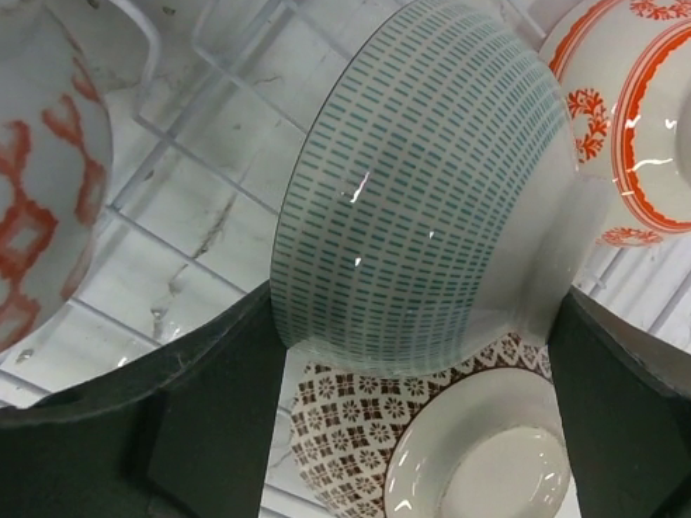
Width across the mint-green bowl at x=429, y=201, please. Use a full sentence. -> The mint-green bowl at x=429, y=201 has a width of 2.7 inches.
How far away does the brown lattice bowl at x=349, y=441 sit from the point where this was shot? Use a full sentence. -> Measured from the camera, the brown lattice bowl at x=349, y=441 is 7.3 inches away.
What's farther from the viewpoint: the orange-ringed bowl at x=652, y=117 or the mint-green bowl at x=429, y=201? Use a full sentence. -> Checking the orange-ringed bowl at x=652, y=117 against the mint-green bowl at x=429, y=201, the farther from the camera turns out to be the orange-ringed bowl.
